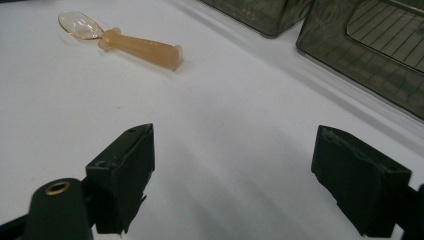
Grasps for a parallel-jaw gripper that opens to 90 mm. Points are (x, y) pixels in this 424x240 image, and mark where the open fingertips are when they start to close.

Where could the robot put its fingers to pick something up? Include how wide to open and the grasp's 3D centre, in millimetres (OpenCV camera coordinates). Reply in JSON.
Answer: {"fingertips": [[119, 63], [145, 37]], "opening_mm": 42, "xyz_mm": [-73, -65, 200]}

